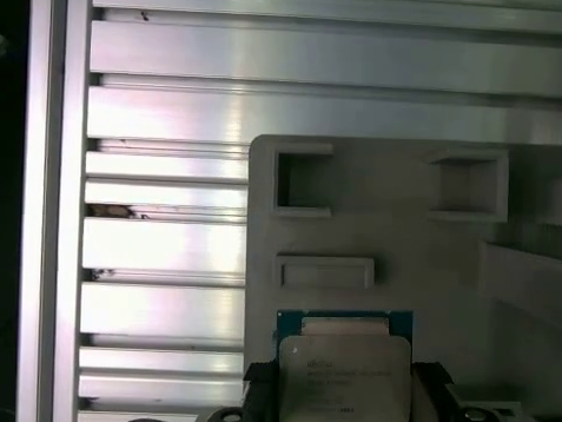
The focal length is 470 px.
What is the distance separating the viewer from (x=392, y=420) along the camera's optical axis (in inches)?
5.68

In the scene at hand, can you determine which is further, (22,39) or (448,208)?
(22,39)

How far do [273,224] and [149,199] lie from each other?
78 millimetres

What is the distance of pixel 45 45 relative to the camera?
288mm

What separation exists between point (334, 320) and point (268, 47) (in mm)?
190

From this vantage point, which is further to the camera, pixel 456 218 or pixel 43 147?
pixel 43 147

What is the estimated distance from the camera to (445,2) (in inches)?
10.96

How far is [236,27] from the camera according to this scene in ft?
0.93

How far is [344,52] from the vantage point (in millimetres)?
281

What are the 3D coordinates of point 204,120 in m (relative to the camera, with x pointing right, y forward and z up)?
(-0.046, 0.286, 0.055)

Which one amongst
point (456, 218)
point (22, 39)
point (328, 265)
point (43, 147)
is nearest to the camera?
point (456, 218)

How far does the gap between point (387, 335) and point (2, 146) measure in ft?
3.92

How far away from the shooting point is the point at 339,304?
278mm

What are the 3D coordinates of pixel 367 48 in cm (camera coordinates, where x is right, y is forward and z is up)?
(5.3, 28.0, 9.9)

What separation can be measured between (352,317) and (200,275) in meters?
0.15

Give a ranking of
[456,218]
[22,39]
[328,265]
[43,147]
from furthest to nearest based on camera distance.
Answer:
[22,39] > [43,147] > [328,265] > [456,218]

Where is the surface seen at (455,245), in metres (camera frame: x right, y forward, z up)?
(0.106, 0.276, -0.021)

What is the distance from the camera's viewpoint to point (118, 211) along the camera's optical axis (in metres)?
0.29

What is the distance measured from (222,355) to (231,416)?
0.18 m

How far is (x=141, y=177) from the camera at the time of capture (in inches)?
11.45

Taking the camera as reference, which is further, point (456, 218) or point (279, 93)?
point (279, 93)

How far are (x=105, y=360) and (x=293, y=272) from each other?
131 mm

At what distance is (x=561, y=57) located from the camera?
275mm
